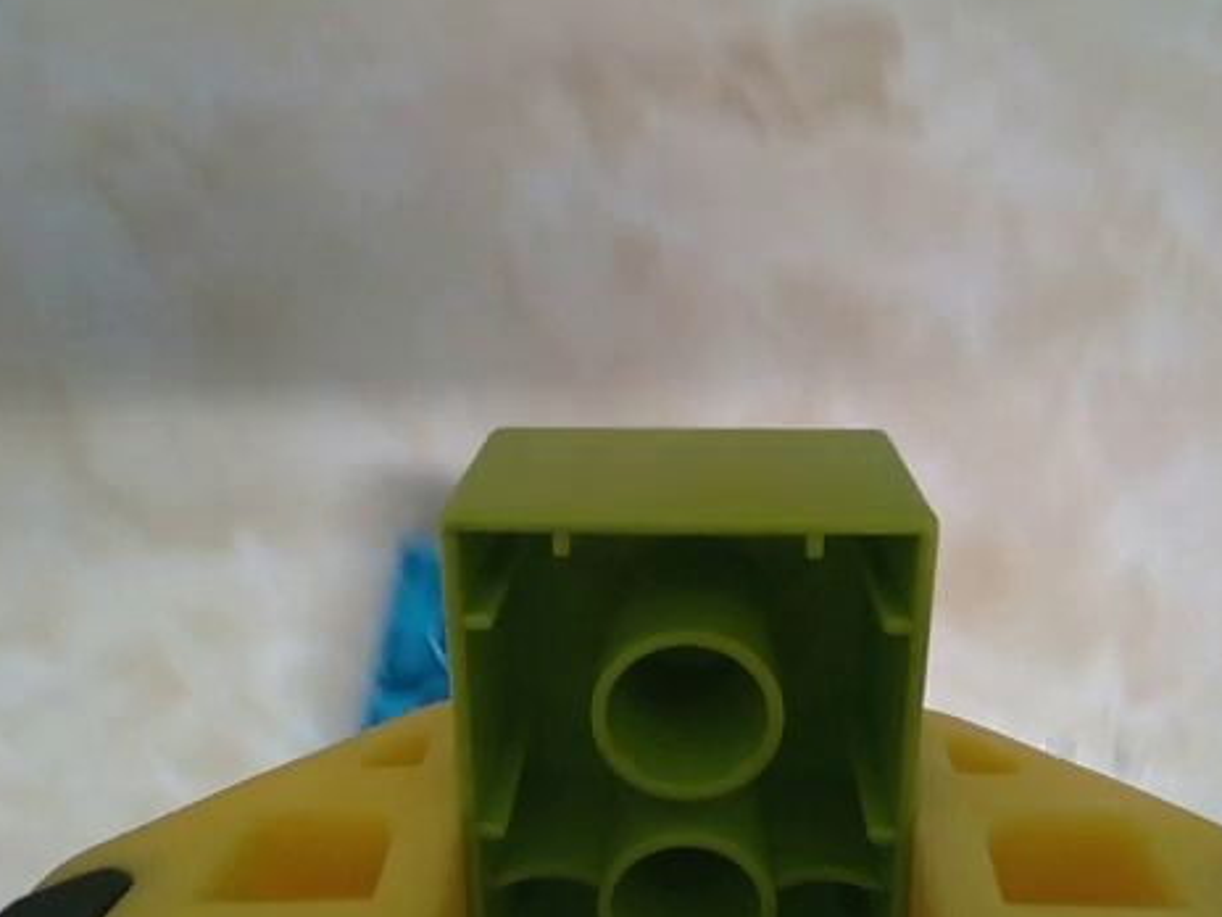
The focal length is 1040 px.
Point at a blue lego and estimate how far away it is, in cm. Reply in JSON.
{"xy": [414, 675], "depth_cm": 19.3}
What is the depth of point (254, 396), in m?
0.21
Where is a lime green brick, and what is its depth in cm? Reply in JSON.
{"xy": [688, 615], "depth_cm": 7.0}
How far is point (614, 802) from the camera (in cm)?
7.6
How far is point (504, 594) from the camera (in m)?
0.07
